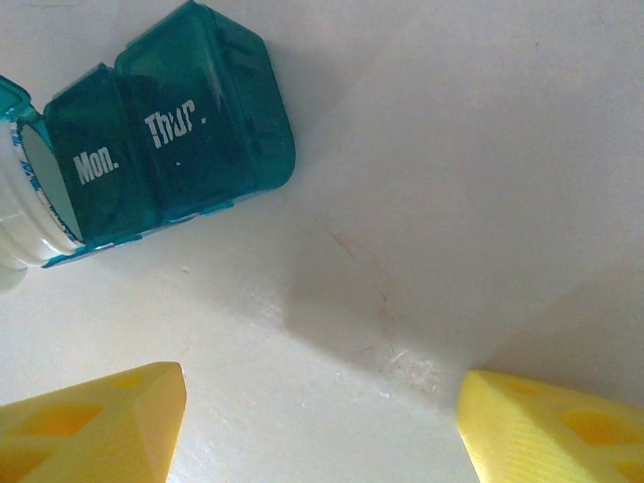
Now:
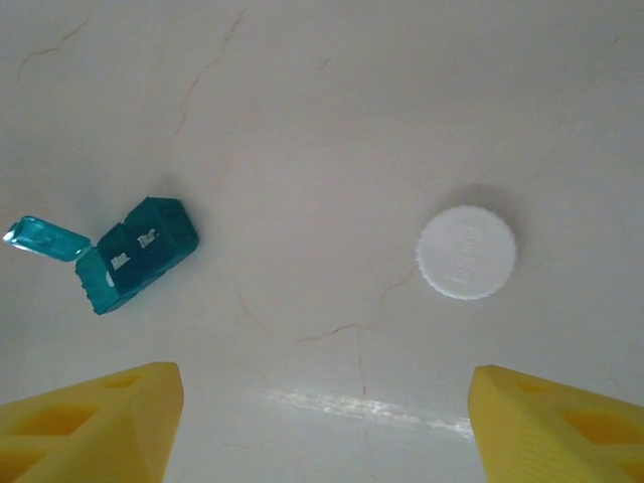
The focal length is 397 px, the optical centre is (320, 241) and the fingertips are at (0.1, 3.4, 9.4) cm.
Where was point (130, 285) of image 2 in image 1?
[109, 227]
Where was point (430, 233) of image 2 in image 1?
out of view
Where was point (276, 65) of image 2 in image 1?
out of view
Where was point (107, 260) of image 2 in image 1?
[64, 154]
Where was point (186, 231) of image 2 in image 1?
[277, 129]
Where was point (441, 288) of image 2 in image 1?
out of view
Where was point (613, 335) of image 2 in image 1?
out of view
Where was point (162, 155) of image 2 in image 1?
out of view
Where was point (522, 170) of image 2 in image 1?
out of view
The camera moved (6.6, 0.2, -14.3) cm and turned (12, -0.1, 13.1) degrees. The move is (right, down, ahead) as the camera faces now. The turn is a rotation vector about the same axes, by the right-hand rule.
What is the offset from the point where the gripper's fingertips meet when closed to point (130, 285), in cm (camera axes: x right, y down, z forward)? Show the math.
In image 1: (109, 227)
Lens distortion: small
With the camera's turn undone = (109, 227) rotated by (-12, 0.1, -13.1) degrees = (116, 360)
Shift in y = 360 − 285 = 75 px
Pixels from centre = 360 − 241 = 119 px
Depth = (focal length × move down − pixels from centre × move ahead) ÷ shift = (397 × 0.2 − 119 × (-14.3)) ÷ 75 = (79.4 − (-1701.7)) ÷ 75 = 1781.1 ÷ 75 = 23.7 cm
Right of the camera = (x − centre x) × depth ÷ focal length = (130 − 320) × 23.7 ÷ 397 = -11.3 cm
Down from the camera = (y − centre y) × depth ÷ focal length = (285 − 241) × 23.7 ÷ 397 = 2.6 cm
Offset = (right, down, depth) − fingertips = (-11.3, 2.6, 23.7) − (0.1, 3.4, 9.4) = (-11.4, -0.8, 14.3) cm
Between the fingers? no
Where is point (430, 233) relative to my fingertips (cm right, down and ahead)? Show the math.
In image 1: out of view, so can't triangulate
Estimated depth ≈ 18.3 cm
Right of the camera = (x − centre x) × depth ÷ focal length = (430 − 320) × 18.3 ÷ 397 = 5.1 cm
Down from the camera = (y − centre y) × depth ÷ focal length = (233 − 241) × 18.3 ÷ 397 = -0.4 cm
Offset = (right, down, depth) − fingertips = (5.1, -0.4, 18.3) − (0.1, 3.4, 9.4) = (5.0, -3.8, 8.9) cm
Between the fingers? no
